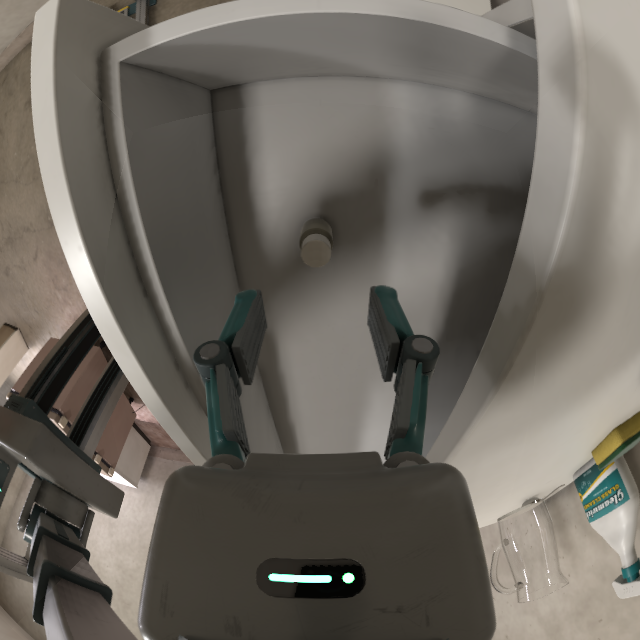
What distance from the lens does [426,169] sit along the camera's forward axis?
0.670 ft

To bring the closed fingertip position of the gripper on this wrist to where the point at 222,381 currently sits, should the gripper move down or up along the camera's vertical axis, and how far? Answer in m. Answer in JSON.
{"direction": "down", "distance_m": 0.021}

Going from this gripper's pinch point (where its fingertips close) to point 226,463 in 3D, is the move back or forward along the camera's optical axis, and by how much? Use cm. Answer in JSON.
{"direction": "back", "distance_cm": 7.2}

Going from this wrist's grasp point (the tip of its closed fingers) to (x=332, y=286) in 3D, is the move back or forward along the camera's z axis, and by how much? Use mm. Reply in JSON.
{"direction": "forward", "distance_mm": 139}

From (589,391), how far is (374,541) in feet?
0.576

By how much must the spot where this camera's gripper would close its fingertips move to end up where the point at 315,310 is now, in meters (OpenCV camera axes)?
(-0.003, -0.010, 0.157)

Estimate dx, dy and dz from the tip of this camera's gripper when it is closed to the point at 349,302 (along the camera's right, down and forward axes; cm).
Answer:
(3.3, -1.9, 15.1)

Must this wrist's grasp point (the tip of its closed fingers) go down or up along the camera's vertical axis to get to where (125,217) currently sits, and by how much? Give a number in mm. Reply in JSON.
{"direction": "up", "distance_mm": 51}

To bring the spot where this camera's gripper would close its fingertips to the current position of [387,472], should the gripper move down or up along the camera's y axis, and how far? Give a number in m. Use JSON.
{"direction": "down", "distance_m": 0.032}

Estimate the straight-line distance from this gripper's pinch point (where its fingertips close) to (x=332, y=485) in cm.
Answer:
9.4

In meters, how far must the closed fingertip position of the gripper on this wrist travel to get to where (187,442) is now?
0.136

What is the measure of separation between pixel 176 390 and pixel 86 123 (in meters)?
0.161

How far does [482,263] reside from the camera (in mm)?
257

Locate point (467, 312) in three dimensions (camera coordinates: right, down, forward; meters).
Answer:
(0.175, -0.009, 0.296)

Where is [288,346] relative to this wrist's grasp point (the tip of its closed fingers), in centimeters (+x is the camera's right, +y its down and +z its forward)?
(-3.5, 3.1, 18.7)

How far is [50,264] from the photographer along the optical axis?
3.313ft

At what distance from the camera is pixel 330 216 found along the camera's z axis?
233 millimetres

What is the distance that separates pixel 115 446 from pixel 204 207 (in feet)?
6.285

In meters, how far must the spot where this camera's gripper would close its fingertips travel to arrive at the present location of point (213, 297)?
0.109

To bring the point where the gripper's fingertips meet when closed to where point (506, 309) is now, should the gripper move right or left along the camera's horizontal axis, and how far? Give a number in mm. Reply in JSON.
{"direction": "right", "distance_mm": 75}
